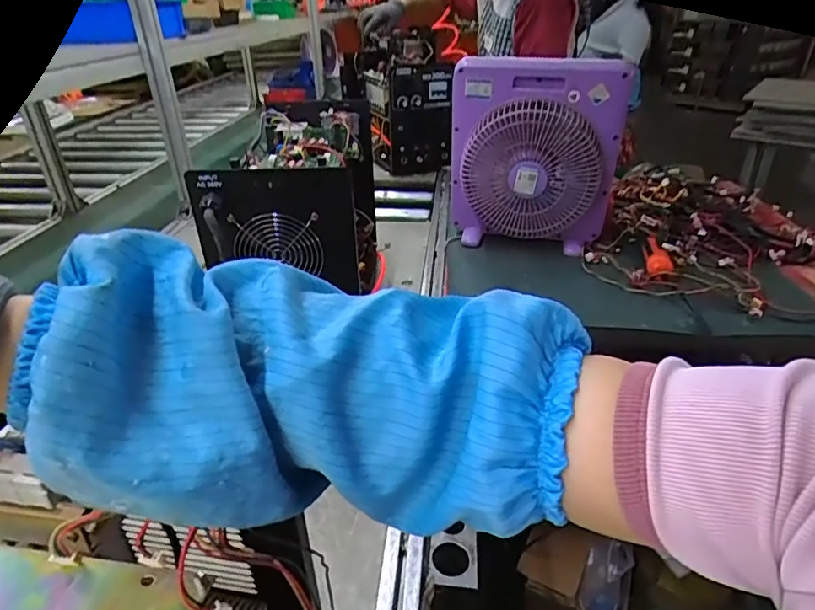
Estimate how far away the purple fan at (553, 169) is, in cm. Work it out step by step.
Opposite edges: (564, 59), (566, 255)
True size ~ 36.6 cm
Size in pixels = sqrt((566 - 564)**2 + (255 - 59)**2) = 196 px
Focal length ~ 540 px
Distance = focal length * true size / size in pixels = 540 * 36.6 / 196 = 100.8 cm
